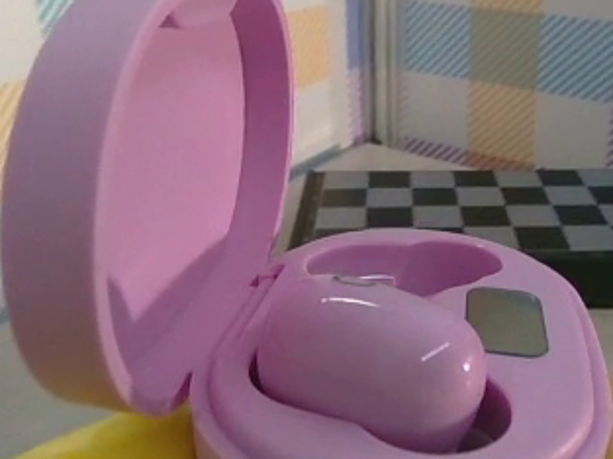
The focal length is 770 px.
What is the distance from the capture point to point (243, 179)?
105mm

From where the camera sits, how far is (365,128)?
978 mm

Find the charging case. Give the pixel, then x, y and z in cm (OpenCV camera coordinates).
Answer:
(371, 452), at (0.5, 1.8, 6.3)

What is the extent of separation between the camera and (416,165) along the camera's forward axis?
84.3 cm

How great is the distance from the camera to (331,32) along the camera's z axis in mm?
886

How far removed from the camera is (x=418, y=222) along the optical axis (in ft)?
2.065

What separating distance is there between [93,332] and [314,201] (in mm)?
616

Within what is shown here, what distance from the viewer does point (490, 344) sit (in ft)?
0.255

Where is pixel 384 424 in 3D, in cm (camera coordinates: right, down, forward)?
(0.7, 1.6, 6.7)

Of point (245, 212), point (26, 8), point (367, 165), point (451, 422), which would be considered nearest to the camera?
point (451, 422)

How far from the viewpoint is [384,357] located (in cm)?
6.7

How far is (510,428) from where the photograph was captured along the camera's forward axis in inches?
2.56

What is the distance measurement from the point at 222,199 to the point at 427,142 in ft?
2.898

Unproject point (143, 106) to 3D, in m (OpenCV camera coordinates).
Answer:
(-0.016, -0.012, 0.077)

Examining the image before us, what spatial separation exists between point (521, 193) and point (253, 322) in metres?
0.619

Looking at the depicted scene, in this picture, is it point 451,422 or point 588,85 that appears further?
point 588,85

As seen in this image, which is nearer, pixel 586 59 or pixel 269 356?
pixel 269 356

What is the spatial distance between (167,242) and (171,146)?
0.035 ft
